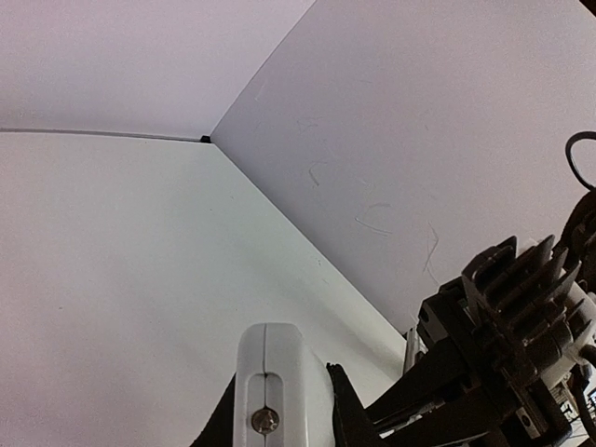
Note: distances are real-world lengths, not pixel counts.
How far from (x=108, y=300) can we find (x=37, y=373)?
11.7cm

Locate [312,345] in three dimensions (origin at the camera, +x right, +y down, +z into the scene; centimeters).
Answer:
(3.6, 19.4, 46.0)

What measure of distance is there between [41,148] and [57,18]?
0.193 meters

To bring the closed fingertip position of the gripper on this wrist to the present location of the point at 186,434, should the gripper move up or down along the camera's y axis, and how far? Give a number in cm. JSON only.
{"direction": "down", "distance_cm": 14.4}

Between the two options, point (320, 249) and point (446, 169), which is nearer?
point (446, 169)

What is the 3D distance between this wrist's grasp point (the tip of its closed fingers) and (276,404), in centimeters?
4.0

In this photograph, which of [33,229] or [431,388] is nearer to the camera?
[431,388]

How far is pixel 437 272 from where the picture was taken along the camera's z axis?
0.685 meters

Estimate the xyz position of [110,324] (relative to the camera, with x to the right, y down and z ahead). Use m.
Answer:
(-0.178, 0.105, 0.270)

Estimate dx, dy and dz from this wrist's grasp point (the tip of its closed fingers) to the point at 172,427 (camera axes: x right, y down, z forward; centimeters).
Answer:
(-10.5, 13.6, 13.7)

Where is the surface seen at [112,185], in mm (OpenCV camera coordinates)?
(-266, -50, 425)

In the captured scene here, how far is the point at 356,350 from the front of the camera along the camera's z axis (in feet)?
1.710

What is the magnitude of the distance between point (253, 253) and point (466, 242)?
0.479 m

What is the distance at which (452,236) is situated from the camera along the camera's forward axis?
0.662m

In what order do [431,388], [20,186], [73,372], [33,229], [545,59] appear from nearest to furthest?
[431,388] → [73,372] → [33,229] → [20,186] → [545,59]

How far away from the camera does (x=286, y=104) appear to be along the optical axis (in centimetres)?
76.1

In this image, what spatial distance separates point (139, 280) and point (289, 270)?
0.308 metres

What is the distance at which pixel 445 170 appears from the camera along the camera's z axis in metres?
0.648

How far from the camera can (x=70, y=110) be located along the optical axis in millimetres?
441

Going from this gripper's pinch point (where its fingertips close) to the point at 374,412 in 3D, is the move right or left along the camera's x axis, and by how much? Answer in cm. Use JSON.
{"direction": "right", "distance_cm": 3.8}

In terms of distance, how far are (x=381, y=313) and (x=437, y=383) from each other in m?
0.668

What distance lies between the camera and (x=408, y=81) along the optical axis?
64.5 cm

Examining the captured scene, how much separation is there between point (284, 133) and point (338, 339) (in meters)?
0.502

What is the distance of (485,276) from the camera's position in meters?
0.070

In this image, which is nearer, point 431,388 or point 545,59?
point 431,388

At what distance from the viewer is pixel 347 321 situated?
583 millimetres

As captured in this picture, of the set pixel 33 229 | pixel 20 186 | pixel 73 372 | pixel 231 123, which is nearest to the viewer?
pixel 73 372
